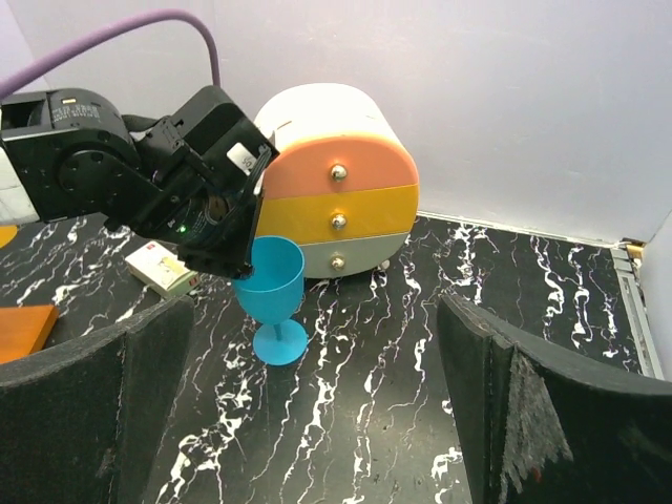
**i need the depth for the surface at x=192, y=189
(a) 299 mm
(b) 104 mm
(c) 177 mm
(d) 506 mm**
a

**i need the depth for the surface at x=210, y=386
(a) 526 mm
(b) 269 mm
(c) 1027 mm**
a

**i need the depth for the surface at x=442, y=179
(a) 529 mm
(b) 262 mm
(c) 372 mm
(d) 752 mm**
d

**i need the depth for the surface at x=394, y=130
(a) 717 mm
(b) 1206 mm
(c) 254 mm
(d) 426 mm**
a

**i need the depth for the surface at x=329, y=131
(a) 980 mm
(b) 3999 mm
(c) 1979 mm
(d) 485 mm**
d

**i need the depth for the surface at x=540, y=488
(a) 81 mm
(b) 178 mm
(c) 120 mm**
a

